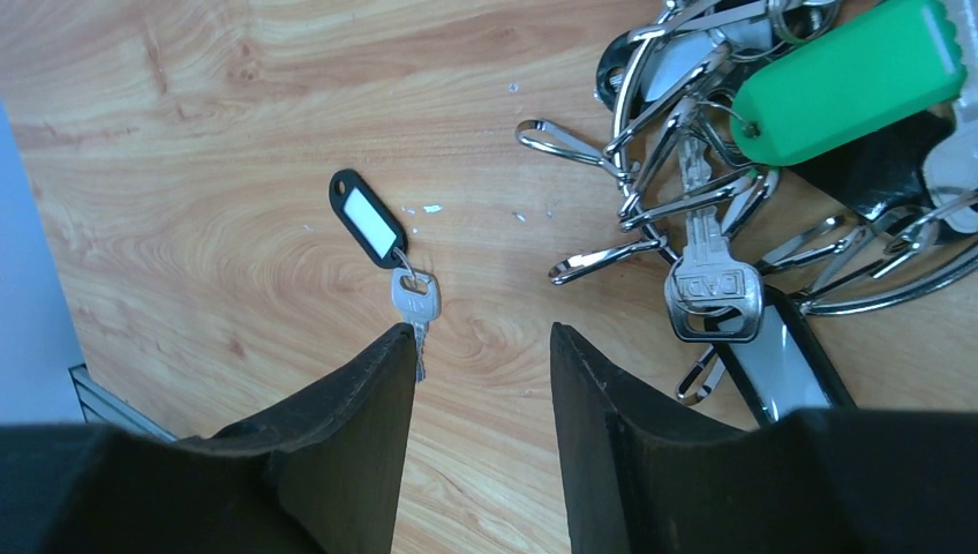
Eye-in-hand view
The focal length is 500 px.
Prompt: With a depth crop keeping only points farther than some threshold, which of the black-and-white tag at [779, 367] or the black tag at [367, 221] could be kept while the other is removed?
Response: The black tag.

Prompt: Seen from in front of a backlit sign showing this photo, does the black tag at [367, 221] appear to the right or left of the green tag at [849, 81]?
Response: Left.

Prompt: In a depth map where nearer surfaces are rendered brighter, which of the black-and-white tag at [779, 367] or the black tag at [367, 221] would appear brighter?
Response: The black-and-white tag.

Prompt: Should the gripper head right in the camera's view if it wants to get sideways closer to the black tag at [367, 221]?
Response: No.

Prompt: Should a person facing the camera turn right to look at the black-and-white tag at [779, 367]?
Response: No.

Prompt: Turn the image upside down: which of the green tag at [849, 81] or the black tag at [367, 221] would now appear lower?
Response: The green tag.

